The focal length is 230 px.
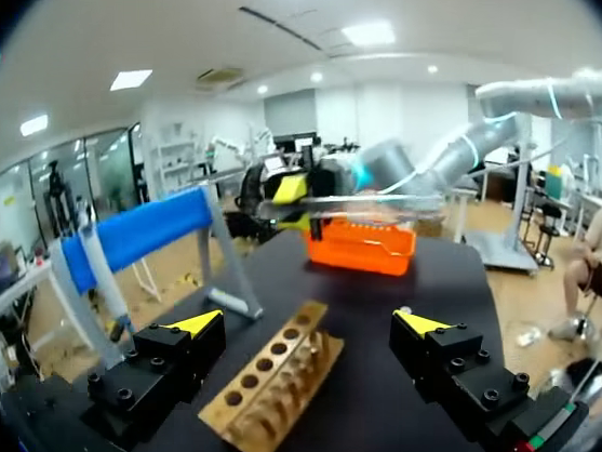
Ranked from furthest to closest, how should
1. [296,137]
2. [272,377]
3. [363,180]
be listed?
[296,137] > [363,180] > [272,377]

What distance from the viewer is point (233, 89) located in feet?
13.63

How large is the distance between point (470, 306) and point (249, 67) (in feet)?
14.36

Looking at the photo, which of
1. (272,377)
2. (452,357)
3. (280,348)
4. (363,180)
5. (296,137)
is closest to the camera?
(452,357)

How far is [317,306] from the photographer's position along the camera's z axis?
0.34m

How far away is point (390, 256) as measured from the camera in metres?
0.51

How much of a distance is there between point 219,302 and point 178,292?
167.2 cm

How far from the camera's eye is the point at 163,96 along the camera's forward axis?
3.57m

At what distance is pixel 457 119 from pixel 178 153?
5.99 metres

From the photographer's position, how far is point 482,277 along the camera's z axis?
45.0 cm

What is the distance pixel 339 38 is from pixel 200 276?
3.49m

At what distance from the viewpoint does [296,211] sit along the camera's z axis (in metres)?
0.25

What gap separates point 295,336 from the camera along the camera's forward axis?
0.30m

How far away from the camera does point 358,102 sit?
465.9 cm

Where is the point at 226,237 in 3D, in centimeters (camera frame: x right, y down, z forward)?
(-13.4, 2.0, 39.9)

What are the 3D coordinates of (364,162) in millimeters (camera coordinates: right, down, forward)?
(127, -127, 436)

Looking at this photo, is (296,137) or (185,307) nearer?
(185,307)

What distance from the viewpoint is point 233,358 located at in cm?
33.9

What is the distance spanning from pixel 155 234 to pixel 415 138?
17.060 feet

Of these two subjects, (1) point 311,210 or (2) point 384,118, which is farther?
(2) point 384,118

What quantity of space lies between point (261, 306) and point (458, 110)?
5.38 m

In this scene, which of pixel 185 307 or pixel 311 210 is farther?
pixel 185 307

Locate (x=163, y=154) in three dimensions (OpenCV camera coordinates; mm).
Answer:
(-2805, -1477, 3923)
